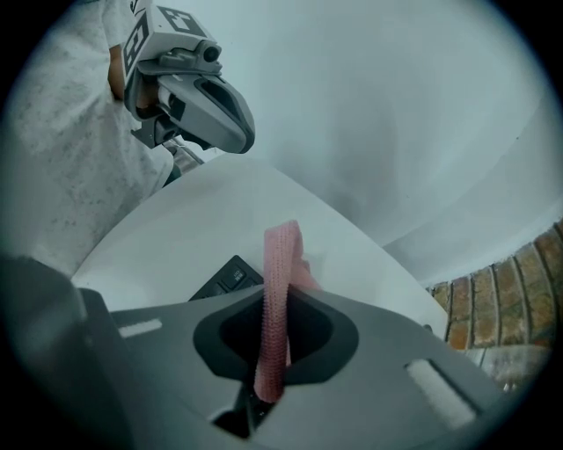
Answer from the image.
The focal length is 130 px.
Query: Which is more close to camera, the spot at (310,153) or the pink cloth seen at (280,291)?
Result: The pink cloth seen at (280,291).
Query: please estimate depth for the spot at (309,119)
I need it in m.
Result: Around 0.283 m.
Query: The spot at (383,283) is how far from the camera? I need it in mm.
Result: Around 159 mm.
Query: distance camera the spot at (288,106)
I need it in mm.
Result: Around 303 mm.
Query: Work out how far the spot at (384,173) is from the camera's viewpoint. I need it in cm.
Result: Around 23.7 cm.
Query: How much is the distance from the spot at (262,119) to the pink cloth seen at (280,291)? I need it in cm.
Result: Around 49.5 cm.
